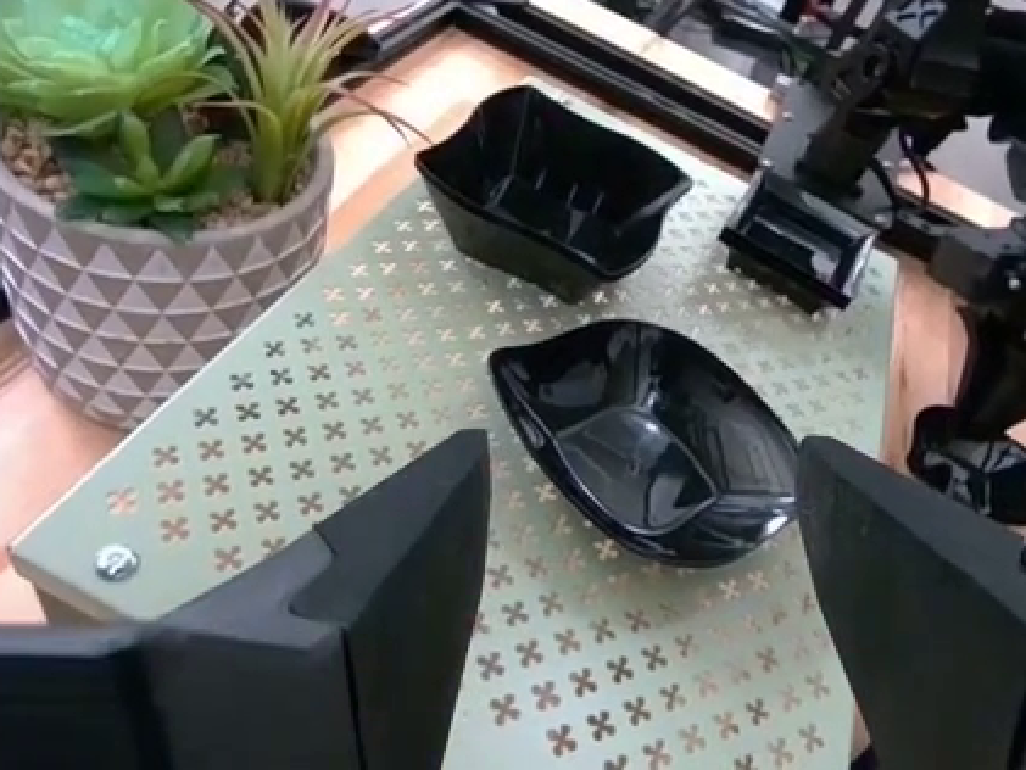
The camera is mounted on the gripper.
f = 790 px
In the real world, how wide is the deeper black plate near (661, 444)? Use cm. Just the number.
9.0
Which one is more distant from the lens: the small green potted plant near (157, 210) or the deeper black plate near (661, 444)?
small green potted plant
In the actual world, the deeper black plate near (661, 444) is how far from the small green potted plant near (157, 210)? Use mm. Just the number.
199
